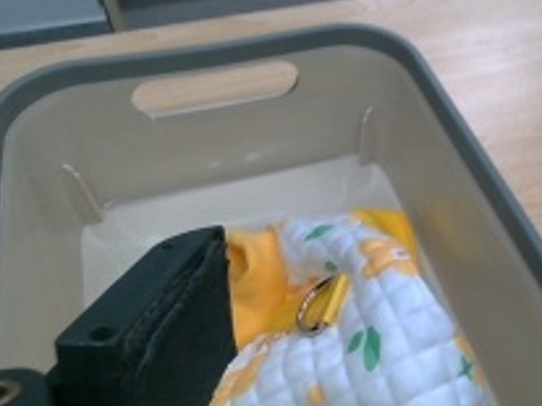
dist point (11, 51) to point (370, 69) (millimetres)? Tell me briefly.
Between point (11, 51) and point (370, 69), the distance is 282 millimetres.

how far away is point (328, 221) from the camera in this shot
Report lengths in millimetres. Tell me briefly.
The z-distance from the camera to point (328, 221) is 243 millimetres.

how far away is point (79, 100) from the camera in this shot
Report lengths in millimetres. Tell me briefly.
Point (79, 100) sits 291 millimetres from the camera.

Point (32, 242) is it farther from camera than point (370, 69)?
No.

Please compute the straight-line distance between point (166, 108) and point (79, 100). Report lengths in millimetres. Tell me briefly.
The estimated distance from point (79, 100) to point (166, 108) is 51 millimetres.

